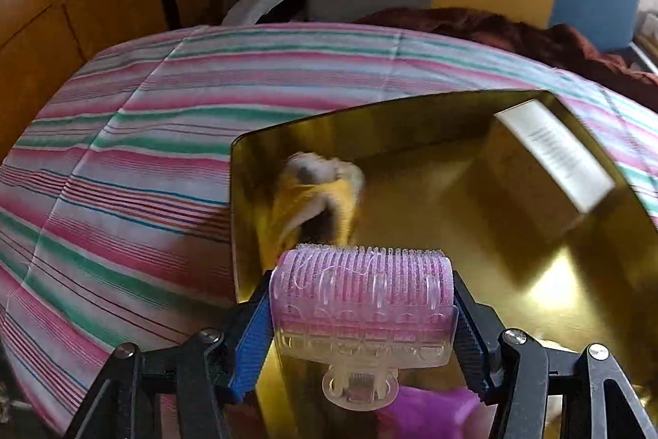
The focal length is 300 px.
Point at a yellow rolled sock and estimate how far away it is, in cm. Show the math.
Pixel: (312, 195)
Edges: (273, 200), (353, 218)
Size in the image = √((353 − 273)² + (218 − 200)²) = 82 px
Real size ≈ 4.5 cm
Distance from the camera = focal length × real size ÷ size in the image = 300 × 4.5 ÷ 82 = 16.5 cm
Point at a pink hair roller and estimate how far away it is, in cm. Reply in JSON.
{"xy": [362, 297], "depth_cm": 9.6}
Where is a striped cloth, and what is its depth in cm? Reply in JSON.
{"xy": [114, 171], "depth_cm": 23.1}
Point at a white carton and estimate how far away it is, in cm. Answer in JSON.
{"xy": [551, 151], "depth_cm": 18.2}
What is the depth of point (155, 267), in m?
0.181
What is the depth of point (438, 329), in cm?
9.2
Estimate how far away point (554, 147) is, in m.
0.184
